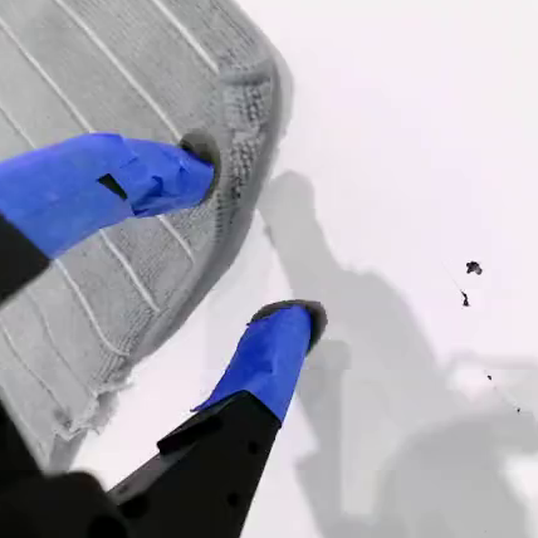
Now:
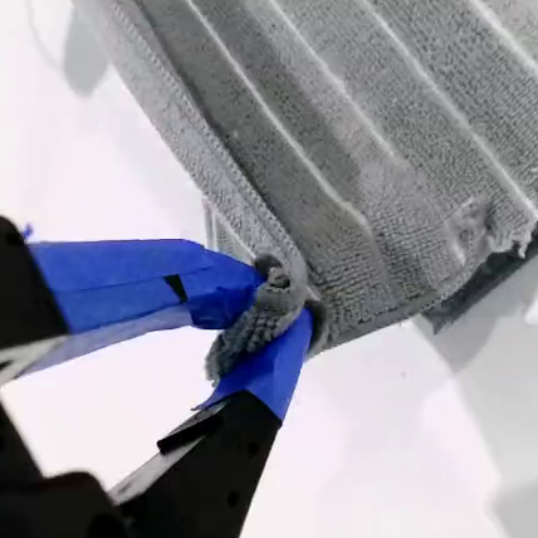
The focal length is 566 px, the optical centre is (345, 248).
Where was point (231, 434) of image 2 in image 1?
on the gripper
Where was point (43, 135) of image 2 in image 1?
out of view
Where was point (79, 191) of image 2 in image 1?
out of view
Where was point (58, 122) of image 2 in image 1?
out of view
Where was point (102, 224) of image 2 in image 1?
out of view
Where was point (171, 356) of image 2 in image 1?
out of view
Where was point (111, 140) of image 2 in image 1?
out of view
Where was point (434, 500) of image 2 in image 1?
out of view
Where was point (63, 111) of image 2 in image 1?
out of view
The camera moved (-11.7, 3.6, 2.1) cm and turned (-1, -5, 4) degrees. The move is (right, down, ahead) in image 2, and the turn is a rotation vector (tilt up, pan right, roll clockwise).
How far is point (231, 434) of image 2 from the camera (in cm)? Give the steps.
In image 1: it moves with the camera, so can't triangulate
Depth ≈ 9.3 cm
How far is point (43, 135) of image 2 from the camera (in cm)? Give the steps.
In image 1: out of view, so can't triangulate
Depth ≈ 35.8 cm
